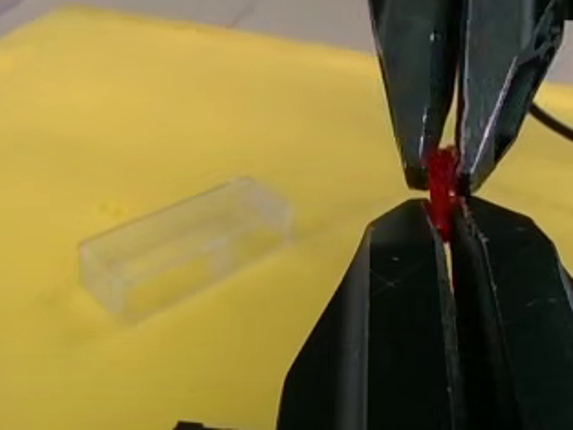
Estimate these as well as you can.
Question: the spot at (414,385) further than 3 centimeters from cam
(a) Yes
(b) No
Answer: (a)

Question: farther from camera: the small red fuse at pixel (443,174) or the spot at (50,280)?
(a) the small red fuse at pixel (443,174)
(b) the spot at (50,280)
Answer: (b)

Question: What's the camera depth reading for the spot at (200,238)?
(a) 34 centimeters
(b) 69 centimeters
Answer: (a)

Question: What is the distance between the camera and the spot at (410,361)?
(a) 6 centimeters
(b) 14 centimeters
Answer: (a)

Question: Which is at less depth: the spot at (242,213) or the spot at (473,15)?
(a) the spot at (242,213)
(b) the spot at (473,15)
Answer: (b)

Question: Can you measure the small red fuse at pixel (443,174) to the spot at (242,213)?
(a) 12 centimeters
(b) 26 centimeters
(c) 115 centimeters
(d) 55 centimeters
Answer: (b)

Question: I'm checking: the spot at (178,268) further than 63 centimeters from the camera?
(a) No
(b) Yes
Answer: (a)

